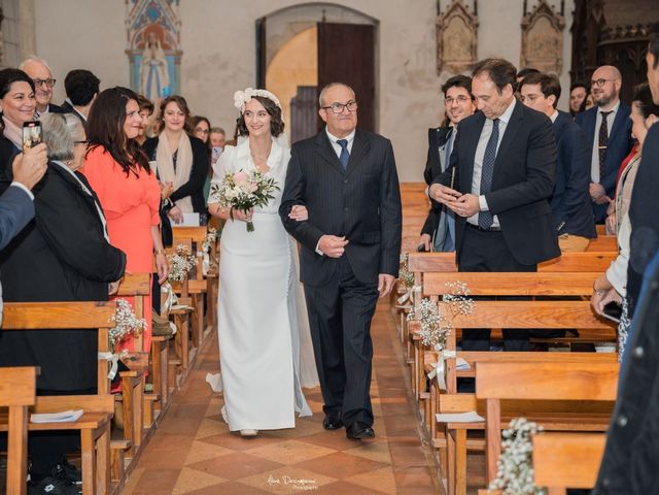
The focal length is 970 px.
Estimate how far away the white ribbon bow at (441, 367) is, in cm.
463.7
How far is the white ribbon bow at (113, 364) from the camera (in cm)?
448.8
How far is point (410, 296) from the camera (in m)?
6.383
